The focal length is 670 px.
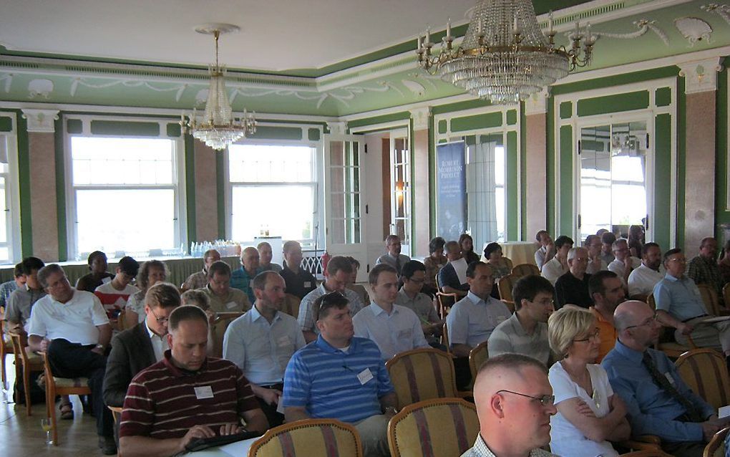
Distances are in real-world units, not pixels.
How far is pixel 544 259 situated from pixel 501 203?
2.08 m

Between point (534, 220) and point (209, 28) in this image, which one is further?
point (534, 220)

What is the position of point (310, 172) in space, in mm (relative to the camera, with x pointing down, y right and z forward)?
(-1154, -1139, 13953)

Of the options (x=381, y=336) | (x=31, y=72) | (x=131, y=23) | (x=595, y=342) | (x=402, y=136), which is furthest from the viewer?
(x=402, y=136)

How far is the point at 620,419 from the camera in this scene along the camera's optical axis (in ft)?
9.88

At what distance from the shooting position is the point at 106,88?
11.0m

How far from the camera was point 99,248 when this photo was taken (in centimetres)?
1180

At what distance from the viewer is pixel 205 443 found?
2611mm

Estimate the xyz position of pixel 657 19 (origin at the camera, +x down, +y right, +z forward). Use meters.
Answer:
(-2.26, 3.16, 7.26)

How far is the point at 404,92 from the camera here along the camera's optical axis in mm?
11727

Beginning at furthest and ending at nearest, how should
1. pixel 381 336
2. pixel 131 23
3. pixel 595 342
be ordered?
pixel 131 23 → pixel 381 336 → pixel 595 342

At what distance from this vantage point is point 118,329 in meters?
5.18

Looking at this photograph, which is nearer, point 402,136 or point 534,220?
point 534,220

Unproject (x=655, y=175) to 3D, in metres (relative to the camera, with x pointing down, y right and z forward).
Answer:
(-0.67, 3.70, 8.56)

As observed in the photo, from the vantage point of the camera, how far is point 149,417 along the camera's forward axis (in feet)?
9.09

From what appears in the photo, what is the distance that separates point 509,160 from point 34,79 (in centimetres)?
745

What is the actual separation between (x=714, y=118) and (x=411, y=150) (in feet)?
18.5

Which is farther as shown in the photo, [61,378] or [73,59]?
[73,59]

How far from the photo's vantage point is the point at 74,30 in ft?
26.9

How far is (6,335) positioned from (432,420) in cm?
548

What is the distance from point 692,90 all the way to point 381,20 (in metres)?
3.83

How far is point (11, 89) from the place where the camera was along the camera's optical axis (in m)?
10.5

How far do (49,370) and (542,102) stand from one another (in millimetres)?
7578
